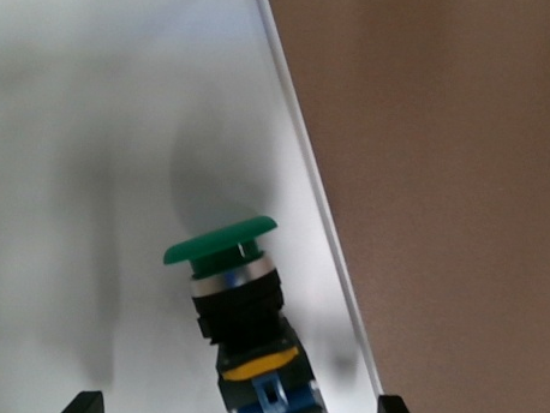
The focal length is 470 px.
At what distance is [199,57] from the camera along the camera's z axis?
0.608 feet

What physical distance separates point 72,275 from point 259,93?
0.102m

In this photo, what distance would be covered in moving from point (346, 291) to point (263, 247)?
0.076 m

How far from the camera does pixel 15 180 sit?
0.592 feet

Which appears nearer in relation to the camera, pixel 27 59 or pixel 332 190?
pixel 27 59

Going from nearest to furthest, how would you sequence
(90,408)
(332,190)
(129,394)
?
(90,408) → (129,394) → (332,190)

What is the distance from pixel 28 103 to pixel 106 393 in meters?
0.117

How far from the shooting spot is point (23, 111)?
0.181 meters

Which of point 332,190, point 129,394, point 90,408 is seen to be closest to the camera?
point 90,408

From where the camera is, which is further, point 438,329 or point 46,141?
point 438,329

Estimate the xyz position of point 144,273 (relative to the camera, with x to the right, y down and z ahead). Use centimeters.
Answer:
(-5.1, 2.6, 18.0)

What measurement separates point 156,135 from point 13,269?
76mm

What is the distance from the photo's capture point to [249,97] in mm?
187

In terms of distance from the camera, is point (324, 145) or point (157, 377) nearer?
point (157, 377)

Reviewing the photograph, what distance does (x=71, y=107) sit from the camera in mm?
182

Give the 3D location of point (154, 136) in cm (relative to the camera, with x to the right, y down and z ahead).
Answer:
(-4.7, -2.7, 18.3)

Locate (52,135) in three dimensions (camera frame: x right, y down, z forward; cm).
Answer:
(-8.6, -2.8, 18.1)

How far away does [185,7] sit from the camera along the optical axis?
18.6cm

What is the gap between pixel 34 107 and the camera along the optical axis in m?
0.182

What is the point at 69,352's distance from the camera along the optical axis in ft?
0.582

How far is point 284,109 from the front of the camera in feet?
0.618

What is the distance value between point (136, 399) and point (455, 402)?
0.175 m

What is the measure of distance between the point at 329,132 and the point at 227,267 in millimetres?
124
